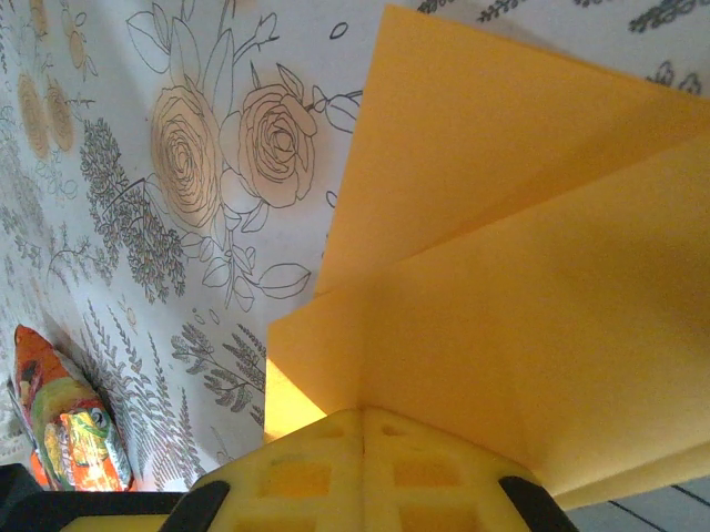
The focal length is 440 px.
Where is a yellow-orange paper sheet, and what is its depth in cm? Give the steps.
Location: (514, 299)
Edge pixels: (479, 444), (569, 59)
Size in pixels = √((569 - 479)² + (444 - 59)²) = 395 px
Physical size ≈ 6.0 cm
Distance = focal length · physical size / size in pixels = 440 · 6.0 / 395 = 6.7 cm
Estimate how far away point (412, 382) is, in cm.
8.1
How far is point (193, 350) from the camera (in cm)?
14.7
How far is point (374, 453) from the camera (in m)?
0.070
